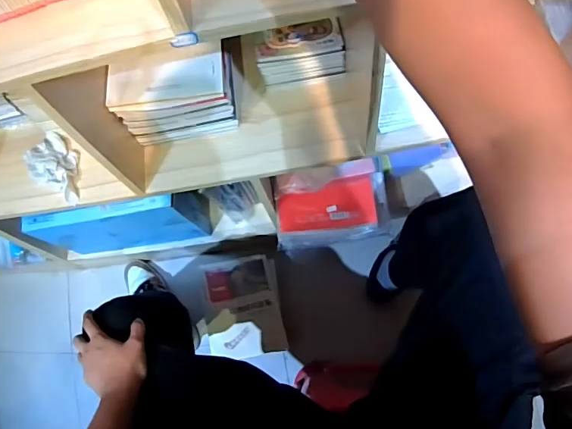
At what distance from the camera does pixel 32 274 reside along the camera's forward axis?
4.194 ft

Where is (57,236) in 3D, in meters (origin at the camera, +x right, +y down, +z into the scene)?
(-0.529, 0.069, 0.996)

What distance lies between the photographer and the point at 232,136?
0.81 meters

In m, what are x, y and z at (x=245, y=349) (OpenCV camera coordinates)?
(-0.098, 0.324, 1.081)

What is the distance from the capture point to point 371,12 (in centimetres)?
24.4

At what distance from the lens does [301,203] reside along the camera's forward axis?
0.97 m

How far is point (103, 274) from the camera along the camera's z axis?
1255 millimetres

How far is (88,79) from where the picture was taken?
61.4 cm

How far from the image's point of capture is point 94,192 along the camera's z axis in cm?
81.6

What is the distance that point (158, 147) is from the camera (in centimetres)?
81.6

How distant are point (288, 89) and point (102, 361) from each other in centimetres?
55.4

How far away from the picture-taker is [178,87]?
0.68 meters

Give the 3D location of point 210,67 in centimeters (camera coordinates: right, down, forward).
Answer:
(-11.8, -22.2, 68.3)
